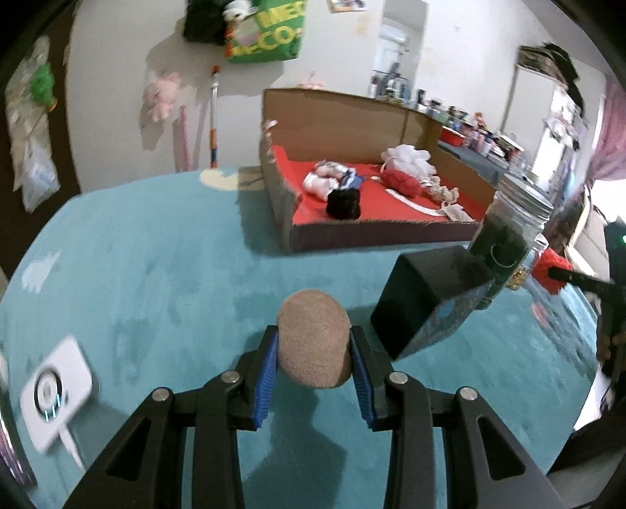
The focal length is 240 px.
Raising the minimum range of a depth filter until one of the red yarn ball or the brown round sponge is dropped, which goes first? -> The brown round sponge
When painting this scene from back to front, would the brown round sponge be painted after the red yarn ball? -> Yes
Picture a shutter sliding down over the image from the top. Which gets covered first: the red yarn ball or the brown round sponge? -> The red yarn ball
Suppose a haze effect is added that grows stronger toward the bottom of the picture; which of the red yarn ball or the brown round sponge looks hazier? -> The brown round sponge
